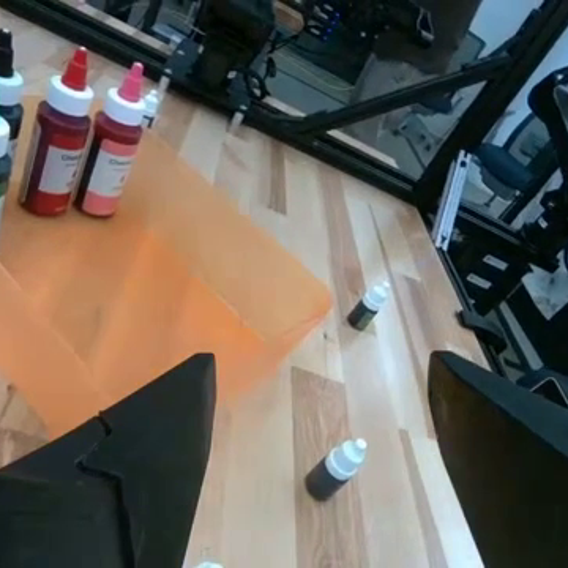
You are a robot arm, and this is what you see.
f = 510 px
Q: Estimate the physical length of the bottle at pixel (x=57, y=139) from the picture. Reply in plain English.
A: The span of the bottle at pixel (x=57, y=139) along its longest direction is 4.8in.
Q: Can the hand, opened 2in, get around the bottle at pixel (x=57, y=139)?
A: Yes.
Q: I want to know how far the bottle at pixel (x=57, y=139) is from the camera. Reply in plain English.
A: The bottle at pixel (x=57, y=139) appears at a camera distance of 13.6in.
